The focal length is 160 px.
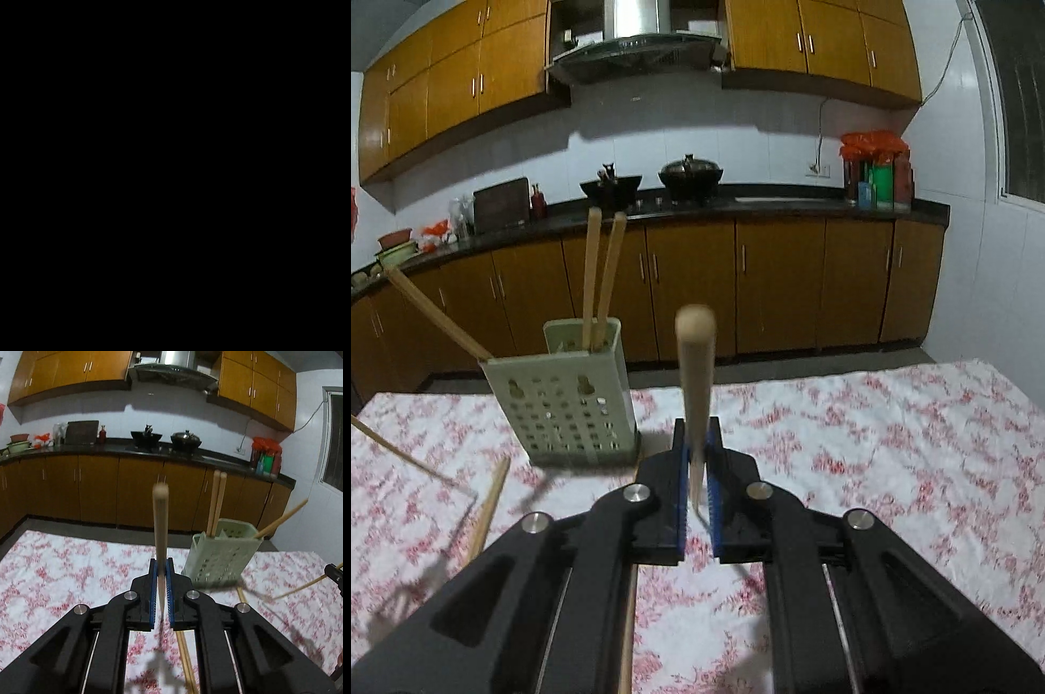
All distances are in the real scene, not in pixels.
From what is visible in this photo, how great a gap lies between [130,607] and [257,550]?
192.6 cm

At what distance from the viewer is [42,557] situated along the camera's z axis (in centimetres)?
30.1

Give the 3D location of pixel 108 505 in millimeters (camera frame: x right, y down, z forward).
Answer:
(-592, -163, 1440)

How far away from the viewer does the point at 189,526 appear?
1657 mm

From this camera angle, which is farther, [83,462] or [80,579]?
[83,462]

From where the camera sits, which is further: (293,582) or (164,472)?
(164,472)

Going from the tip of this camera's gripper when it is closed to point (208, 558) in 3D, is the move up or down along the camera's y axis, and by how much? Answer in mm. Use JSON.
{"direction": "down", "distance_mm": 30}

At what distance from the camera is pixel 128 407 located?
1481 mm

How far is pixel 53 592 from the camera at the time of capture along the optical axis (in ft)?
0.79

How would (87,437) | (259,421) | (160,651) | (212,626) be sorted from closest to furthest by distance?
(212,626)
(160,651)
(87,437)
(259,421)

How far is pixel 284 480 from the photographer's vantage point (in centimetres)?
169.6

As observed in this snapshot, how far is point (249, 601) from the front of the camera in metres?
0.32

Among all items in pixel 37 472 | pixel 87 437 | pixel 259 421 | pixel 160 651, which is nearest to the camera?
pixel 160 651

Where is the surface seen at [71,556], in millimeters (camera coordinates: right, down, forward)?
(-243, 84, 336)

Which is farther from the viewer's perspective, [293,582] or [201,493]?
[201,493]

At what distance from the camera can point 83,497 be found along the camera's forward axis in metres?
1.36

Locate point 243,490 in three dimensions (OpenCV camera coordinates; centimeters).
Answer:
(72.4, -31.6, 151.7)

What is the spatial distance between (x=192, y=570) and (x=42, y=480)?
1.67 metres

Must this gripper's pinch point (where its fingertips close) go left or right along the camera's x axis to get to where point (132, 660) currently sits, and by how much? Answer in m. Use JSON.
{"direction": "left", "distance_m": 0.047}

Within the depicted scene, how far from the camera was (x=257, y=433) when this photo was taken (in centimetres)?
174.9

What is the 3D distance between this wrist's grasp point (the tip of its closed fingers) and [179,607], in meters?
0.06

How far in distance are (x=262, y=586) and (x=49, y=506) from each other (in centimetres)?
183.9

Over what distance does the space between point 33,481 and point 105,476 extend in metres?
0.83

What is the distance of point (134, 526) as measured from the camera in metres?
1.60

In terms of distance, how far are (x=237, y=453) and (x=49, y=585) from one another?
2.23 meters

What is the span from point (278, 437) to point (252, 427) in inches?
17.97

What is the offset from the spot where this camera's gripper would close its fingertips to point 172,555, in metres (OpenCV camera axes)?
(0.011, 0.051, 0.292)
